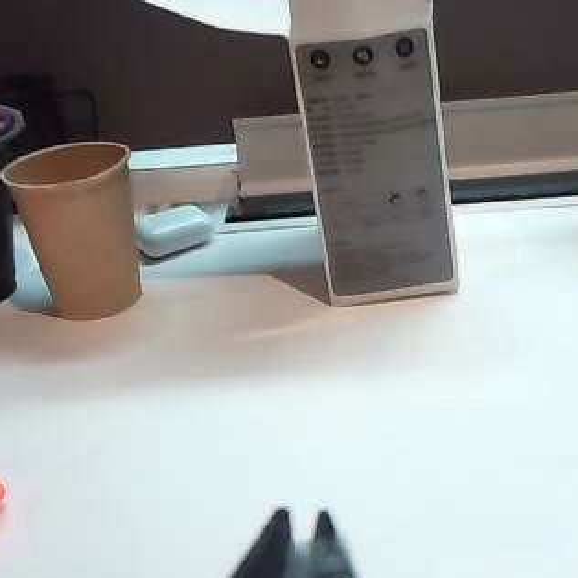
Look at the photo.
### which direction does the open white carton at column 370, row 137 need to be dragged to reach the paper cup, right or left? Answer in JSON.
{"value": "left"}

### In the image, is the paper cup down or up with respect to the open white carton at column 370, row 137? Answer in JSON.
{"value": "down"}

